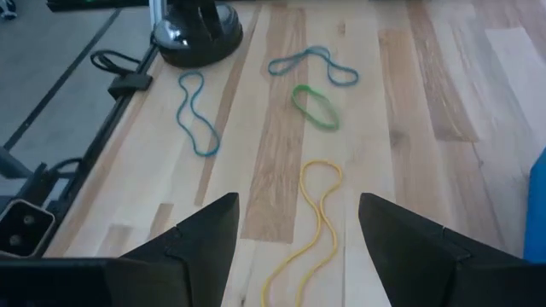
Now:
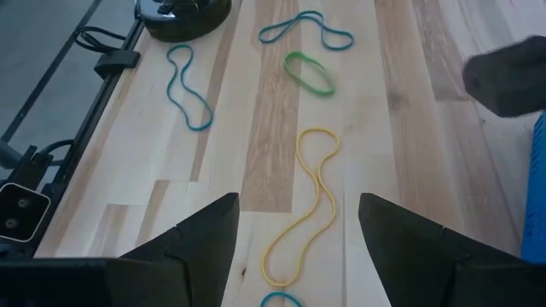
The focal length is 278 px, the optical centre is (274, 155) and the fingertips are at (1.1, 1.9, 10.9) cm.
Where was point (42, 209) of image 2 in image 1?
[45, 226]
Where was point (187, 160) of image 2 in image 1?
[192, 185]
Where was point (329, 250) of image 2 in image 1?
[329, 283]
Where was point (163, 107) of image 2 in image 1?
[172, 131]
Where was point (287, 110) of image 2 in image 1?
[292, 141]
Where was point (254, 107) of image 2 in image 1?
[260, 136]
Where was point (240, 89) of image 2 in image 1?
[247, 118]
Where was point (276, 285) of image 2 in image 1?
out of view
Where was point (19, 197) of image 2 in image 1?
[24, 213]
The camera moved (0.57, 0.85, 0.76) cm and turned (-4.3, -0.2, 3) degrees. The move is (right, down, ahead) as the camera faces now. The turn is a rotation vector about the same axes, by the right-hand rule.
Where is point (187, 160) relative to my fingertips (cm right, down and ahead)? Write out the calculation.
Same point in image 1: (192, 185)
Lens distortion: small
With the camera's turn undone = (192, 185) rotated by (4.3, 0.2, -3) degrees = (195, 168)
Parallax in x = 195 - 187 = 8 px, too small to triangulate
Depth ≈ 27.4 cm
Right of the camera = (x - centre x) × depth / focal length = (187 - 274) × 27.4 / 278 = -8.6 cm
Down from the camera = (y - centre y) × depth / focal length = (160 - 155) × 27.4 / 278 = 0.5 cm
From the fingertips = (right, down, depth) - fingertips = (-8.6, 0.5, 27.4) - (1.1, 1.9, 10.9) = (-9.7, -1.4, 16.5) cm
Between the fingers? no
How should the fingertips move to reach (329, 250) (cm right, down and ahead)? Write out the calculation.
Same point in image 1: (329, 283)
Lens distortion: small
With the camera's turn undone = (329, 283) rotated by (4.3, 0.2, -3) degrees = (334, 256)
Parallax in y = 256 - 250 = 6 px, too small to triangulate
Depth ≈ 21.3 cm
Right of the camera = (x - centre x) × depth / focal length = (329 - 274) × 21.3 / 278 = 4.2 cm
Down from the camera = (y - centre y) × depth / focal length = (250 - 155) × 21.3 / 278 = 7.3 cm
From the fingertips = (right, down, depth) - fingertips = (4.2, 7.3, 21.3) - (1.1, 1.9, 10.9) = (3.1, 5.4, 10.4) cm
Between the fingers? no
